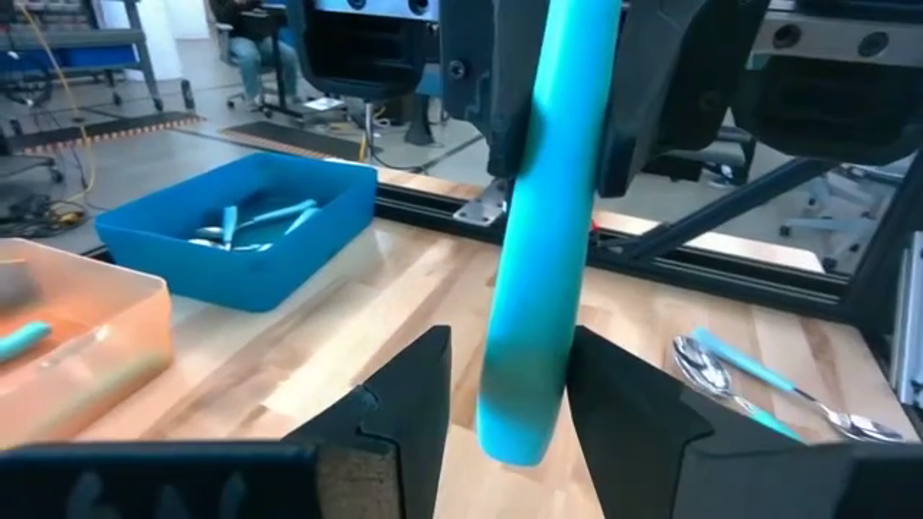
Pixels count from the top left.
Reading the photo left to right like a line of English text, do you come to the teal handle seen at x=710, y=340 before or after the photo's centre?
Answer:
after
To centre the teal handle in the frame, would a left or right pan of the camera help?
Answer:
right
